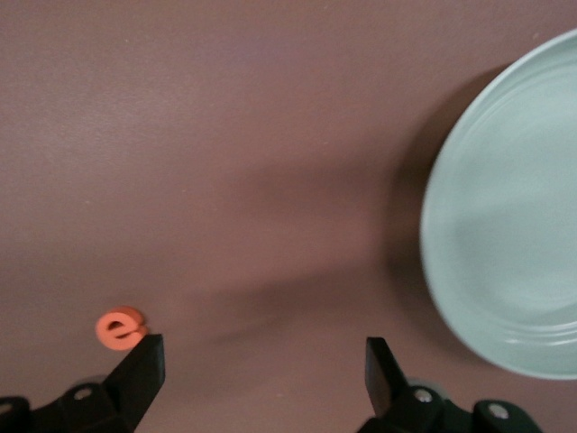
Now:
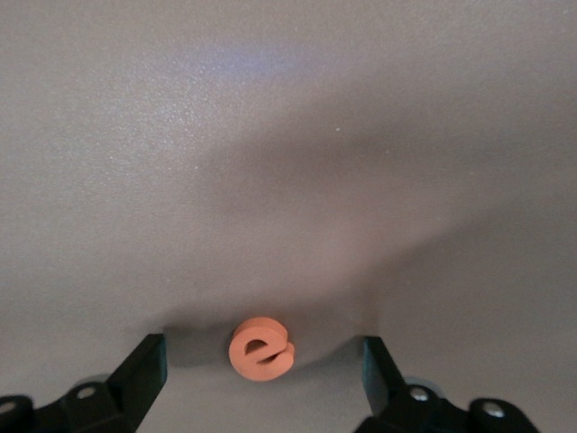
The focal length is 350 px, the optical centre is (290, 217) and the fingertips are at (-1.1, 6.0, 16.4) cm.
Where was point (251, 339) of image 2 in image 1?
[112, 320]
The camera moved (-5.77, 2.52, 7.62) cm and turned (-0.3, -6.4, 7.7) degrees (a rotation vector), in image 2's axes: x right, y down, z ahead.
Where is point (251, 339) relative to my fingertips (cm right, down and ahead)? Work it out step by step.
Same point in image 1: (112, 320)
Lens distortion: small
With the camera's turn undone = (112, 320) rotated by (0.3, 6.4, -7.7) degrees = (173, 333)
Parallax in x = 173 − 251 = -78 px
Pixels from centre = 173 − 290 = -117 px
Depth = (focal length × move right − pixels from centre × move ahead) ÷ parallax = (350 × (-5.77) − (-117) × 7.62) ÷ (-78) = (-2019.5 − (-891.54)) ÷ (-78) = -1127.96 ÷ (-78) = 14.5 cm
Right of the camera = (x − centre x) × depth ÷ focal length = (251 − 290) × 14.5 ÷ 350 = -1.6 cm
Down from the camera = (y − centre y) × depth ÷ focal length = (339 − 217) × 14.5 ÷ 350 = 5.1 cm
Offset = (right, down, depth) − fingertips = (-1.6, 5.1, 14.5) − (-1.1, 6.0, 16.4) = (-0.5, -0.9, -1.9) cm
Between the fingers? maybe
